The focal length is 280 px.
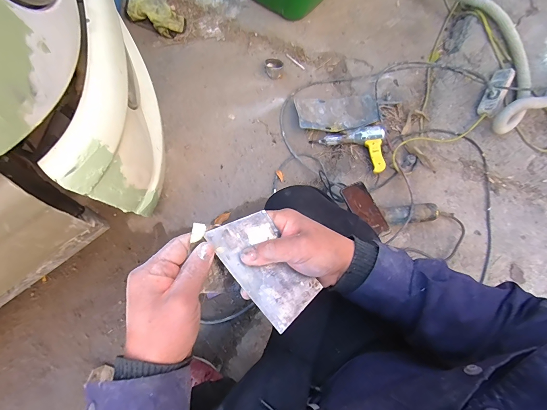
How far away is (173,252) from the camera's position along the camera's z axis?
290mm

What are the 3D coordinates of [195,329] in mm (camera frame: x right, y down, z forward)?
(-73, 117, 270)

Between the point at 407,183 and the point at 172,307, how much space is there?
798mm

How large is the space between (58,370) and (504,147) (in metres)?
1.443

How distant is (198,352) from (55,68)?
71.6 cm

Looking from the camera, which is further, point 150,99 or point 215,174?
point 215,174

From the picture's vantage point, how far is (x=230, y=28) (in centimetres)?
109.2

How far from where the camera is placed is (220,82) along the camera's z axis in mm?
1016

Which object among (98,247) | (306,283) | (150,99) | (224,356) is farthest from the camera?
(98,247)

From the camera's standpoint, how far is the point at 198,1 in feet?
3.672

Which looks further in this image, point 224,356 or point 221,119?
point 221,119

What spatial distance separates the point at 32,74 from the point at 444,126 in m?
1.049

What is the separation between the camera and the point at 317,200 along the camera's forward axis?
1.820 ft

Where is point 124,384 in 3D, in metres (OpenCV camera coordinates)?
(-0.125, 0.150, 0.242)

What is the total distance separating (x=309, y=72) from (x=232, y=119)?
1.159 ft

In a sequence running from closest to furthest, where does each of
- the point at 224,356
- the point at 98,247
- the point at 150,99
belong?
the point at 150,99 → the point at 224,356 → the point at 98,247

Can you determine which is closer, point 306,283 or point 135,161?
point 306,283

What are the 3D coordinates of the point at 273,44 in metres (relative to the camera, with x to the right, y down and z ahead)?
(0.001, -0.624, 1.090)

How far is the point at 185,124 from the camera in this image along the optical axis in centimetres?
96.5

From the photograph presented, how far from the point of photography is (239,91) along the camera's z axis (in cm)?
100.9

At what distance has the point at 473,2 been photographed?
1014 mm

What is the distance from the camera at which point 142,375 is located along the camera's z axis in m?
0.245

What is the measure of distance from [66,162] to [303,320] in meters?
0.363
